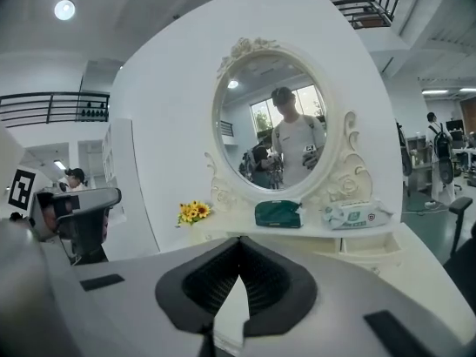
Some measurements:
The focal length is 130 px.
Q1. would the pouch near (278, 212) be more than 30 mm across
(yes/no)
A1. yes

